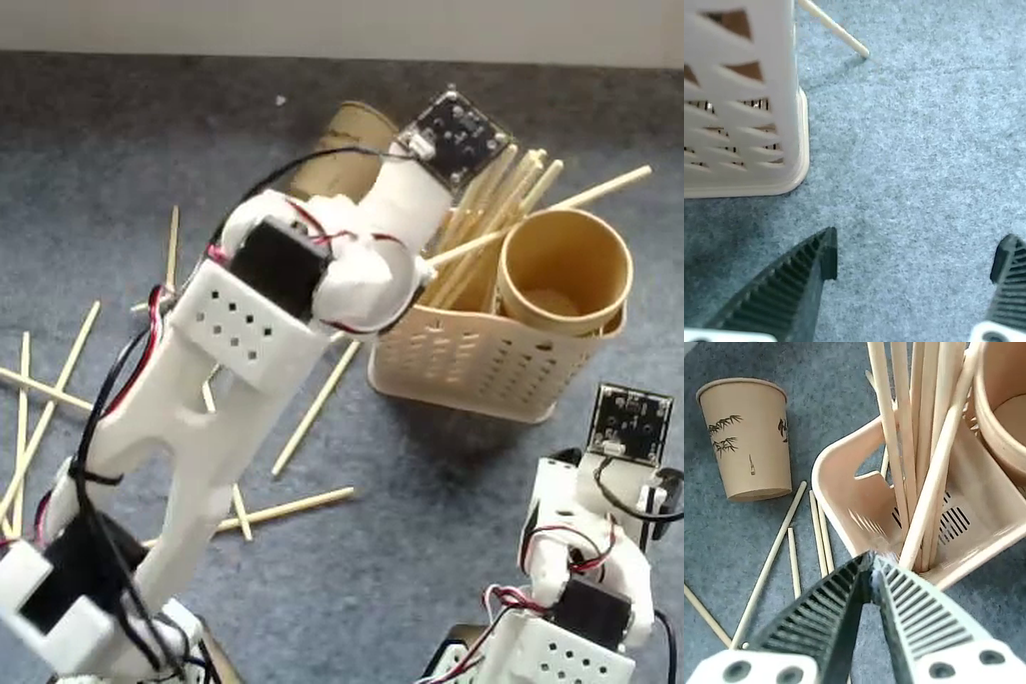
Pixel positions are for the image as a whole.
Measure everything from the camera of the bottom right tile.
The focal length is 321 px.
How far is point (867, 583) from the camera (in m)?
0.12
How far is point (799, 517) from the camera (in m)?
0.30
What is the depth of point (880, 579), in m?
0.12
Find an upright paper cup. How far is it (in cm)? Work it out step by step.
Location: (747, 438)
Endpoints: (740, 378), (747, 500)
Size in the image = sqrt((747 - 740)^2 + (500 - 378)^2) = 122 px
Actual size: about 10.1 cm
Distance from the camera = focal length * actual size / size in the image = 321 * 10.1 / 122 = 26.6 cm
